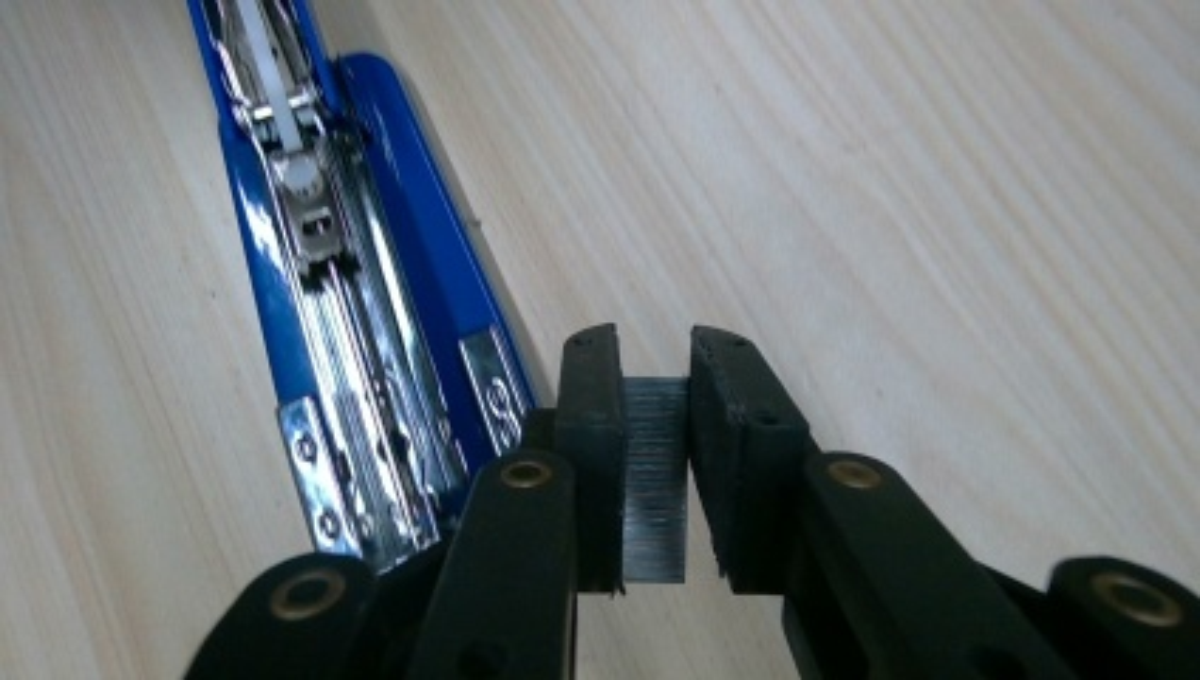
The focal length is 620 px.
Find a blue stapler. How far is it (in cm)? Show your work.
Location: (403, 381)
Opposite edges: (256, 295), (469, 234)
Apparent span = √((469 − 256)² + (295 − 234)²) = 222 px
Actual span ≈ 5.1 cm
Depth = focal length × actual span ÷ apparent span = 620 × 5.1 ÷ 222 = 14.2 cm
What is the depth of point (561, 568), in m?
0.06
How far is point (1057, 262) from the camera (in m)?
0.16
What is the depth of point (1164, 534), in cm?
14.6
